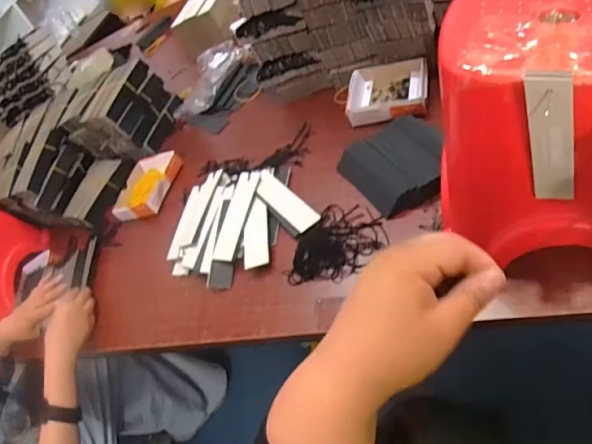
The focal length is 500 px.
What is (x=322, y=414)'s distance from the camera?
0.264 m

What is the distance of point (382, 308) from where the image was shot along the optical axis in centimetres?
26.8

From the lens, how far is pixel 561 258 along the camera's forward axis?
17.54 inches

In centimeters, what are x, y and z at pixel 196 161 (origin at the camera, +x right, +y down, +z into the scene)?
(-17.5, -10.8, 85.5)

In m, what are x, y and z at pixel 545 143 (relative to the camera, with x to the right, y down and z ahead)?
(0.177, -0.064, 0.334)

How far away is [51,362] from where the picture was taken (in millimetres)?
654

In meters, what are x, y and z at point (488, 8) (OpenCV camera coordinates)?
(0.157, -0.205, 0.410)

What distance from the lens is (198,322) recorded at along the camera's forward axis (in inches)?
24.59

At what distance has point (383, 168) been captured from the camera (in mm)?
606

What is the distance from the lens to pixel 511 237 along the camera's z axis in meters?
0.439

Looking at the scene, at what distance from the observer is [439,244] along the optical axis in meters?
0.281

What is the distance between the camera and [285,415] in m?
0.280
